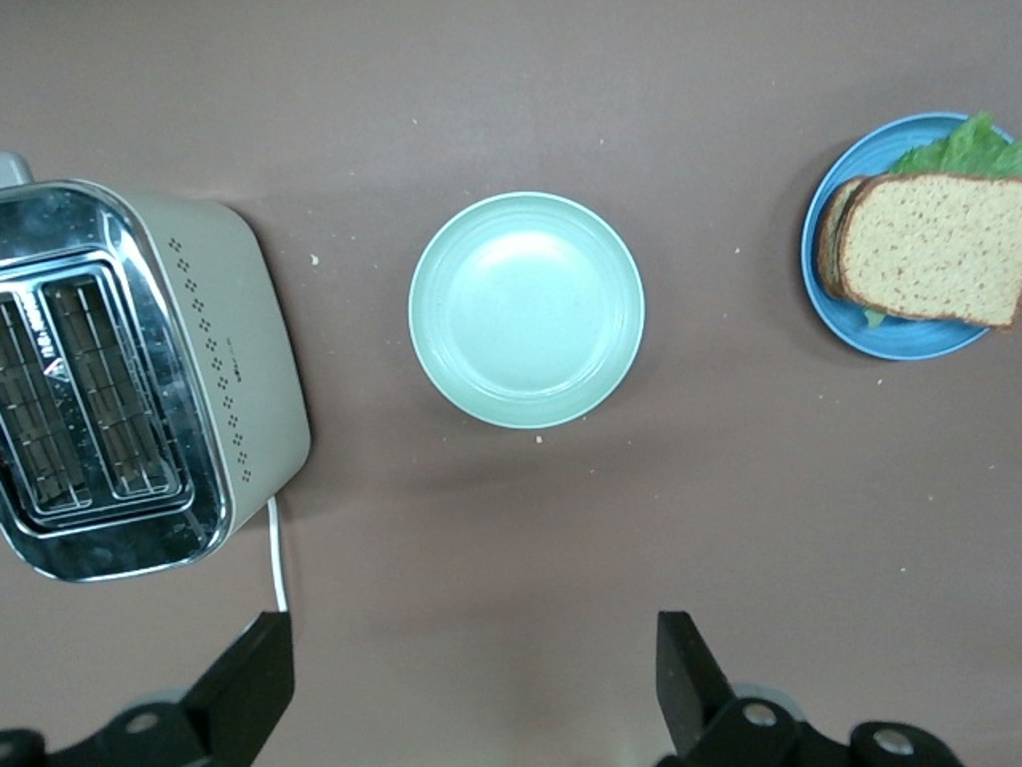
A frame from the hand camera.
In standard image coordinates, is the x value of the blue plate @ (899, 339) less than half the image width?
No
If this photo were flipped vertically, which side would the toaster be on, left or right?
Left
